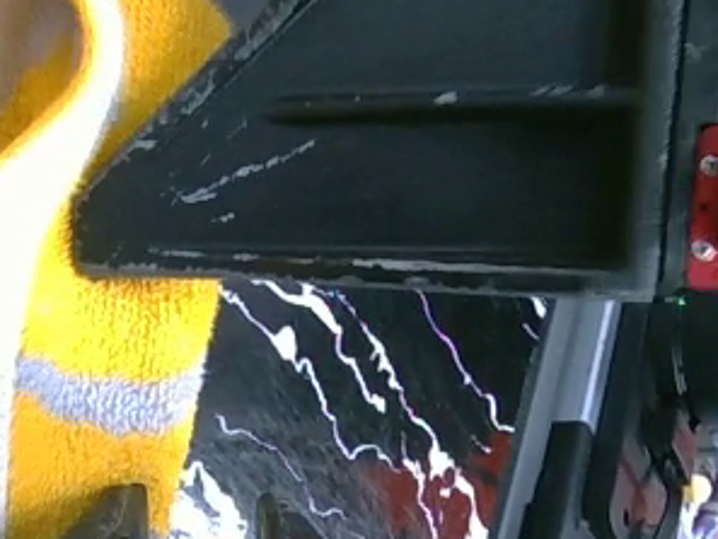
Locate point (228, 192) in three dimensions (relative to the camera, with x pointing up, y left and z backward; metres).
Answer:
(0.011, 0.019, -0.140)

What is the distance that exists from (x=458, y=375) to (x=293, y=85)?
141 mm

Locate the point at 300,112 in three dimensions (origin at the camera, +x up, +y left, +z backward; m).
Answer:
(0.022, 0.009, -0.137)

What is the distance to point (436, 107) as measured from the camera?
13.2 centimetres

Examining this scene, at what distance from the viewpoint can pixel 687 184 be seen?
4.73 inches

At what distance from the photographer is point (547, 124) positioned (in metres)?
0.129

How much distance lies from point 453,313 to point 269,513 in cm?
14.1

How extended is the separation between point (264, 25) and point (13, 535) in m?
0.079

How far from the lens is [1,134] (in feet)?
0.438

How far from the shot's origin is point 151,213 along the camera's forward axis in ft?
0.463

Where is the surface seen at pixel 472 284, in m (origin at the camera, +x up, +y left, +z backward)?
(-0.002, -0.015, -0.133)

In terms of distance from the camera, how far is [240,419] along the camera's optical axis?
184 millimetres

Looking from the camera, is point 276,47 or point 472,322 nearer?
point 276,47

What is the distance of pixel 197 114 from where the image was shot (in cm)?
14.0

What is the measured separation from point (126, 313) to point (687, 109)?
3.28 inches

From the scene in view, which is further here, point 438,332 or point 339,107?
point 438,332

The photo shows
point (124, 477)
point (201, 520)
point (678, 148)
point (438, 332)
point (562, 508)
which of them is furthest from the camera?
point (562, 508)

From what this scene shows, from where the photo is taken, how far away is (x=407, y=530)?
0.230 metres

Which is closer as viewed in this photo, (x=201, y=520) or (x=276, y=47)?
(x=276, y=47)

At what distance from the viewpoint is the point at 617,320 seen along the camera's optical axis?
0.371m

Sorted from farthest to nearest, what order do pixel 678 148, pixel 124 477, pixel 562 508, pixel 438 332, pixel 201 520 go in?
pixel 562 508 → pixel 438 332 → pixel 201 520 → pixel 124 477 → pixel 678 148

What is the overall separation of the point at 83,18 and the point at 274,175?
3.4cm

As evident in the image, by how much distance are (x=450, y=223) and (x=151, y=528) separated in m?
0.067
